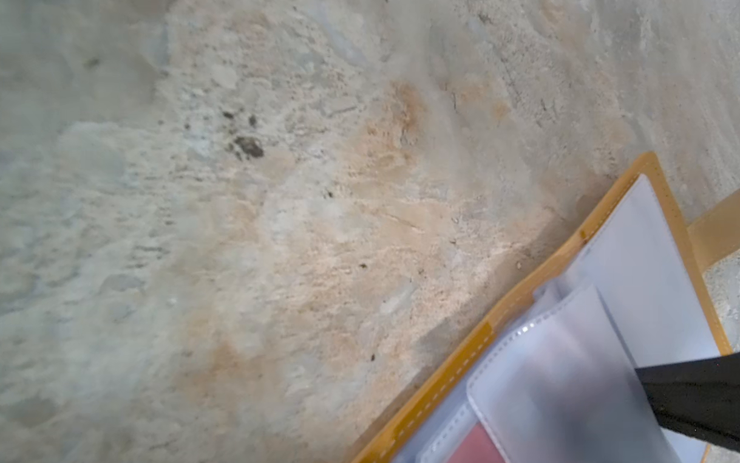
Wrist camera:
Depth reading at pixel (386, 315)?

10cm

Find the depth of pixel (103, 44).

9cm

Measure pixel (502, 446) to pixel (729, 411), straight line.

7cm

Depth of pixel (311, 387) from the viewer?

9cm

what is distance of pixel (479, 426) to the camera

9cm

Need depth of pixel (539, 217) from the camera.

13cm

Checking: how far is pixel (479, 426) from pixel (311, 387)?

4cm

